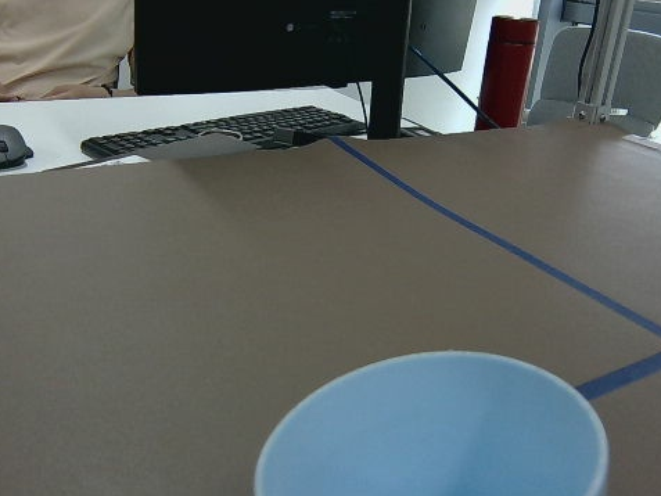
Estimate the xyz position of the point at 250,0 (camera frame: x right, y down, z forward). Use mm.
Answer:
(-86, -265, 675)

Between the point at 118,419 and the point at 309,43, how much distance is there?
57.2 cm

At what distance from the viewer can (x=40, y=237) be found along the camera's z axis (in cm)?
41.9

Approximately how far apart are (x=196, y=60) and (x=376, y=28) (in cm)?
20.7

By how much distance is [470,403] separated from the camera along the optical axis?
21.4cm

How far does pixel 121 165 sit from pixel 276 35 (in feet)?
0.860

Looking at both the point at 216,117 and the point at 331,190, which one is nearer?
the point at 331,190

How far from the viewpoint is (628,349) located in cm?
34.4

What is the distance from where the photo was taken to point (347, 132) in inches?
41.75

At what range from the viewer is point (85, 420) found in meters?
0.269

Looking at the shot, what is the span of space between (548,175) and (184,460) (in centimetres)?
47.6

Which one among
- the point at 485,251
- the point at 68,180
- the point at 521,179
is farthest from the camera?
the point at 521,179

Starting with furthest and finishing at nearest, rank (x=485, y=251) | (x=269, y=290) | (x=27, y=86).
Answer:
(x=27, y=86) → (x=485, y=251) → (x=269, y=290)

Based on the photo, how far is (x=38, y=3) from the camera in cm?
131.1

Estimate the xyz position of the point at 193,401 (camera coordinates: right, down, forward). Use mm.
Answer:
(-60, 67, 283)

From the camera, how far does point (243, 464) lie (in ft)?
0.827

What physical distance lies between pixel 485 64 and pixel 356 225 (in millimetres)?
493

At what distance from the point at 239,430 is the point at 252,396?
22mm

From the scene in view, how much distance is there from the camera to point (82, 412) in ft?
0.897

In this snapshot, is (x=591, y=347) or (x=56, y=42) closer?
(x=591, y=347)

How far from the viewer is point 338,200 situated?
51.7cm

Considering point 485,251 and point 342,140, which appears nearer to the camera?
point 485,251

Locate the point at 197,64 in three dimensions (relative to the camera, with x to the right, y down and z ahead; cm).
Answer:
(-14.0, -19.4, 67.1)
